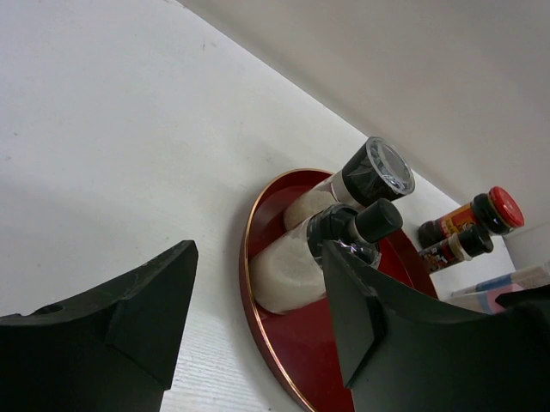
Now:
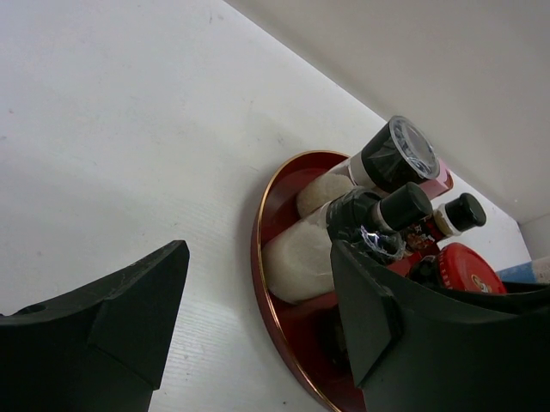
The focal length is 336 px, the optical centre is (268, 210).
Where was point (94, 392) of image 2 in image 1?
on the gripper
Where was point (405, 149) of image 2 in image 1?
[380, 167]
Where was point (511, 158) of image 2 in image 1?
[493, 175]
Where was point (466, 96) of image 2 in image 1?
[447, 117]
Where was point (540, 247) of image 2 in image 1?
[525, 261]
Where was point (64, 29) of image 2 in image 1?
[66, 58]
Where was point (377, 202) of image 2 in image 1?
[353, 217]
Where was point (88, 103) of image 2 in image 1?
[86, 125]
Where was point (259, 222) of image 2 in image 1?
[246, 237]
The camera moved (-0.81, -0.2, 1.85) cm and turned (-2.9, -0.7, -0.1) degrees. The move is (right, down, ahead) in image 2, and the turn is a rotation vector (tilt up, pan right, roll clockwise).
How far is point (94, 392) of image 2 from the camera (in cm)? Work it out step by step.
In image 1: it moves with the camera, so can't triangulate
Depth: about 7.4 cm
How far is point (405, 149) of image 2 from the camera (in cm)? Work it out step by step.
In image 1: (380, 167)
Lens distortion: small
Without the rotation = (380, 167) rotated by (2.9, 0.7, 0.1) degrees = (386, 150)
Disparity in x = 386 - 405 = -19 px
Pixels from centre = 386 - 268 = 118 px
Depth = (focal length * move right - pixels from centre * move ahead) / disparity = (336 * (-0.81) - 118 * 1.85) / (-19) = (-272.16 - 218.3) / (-19) = -490.46 / (-19) = 25.8 cm
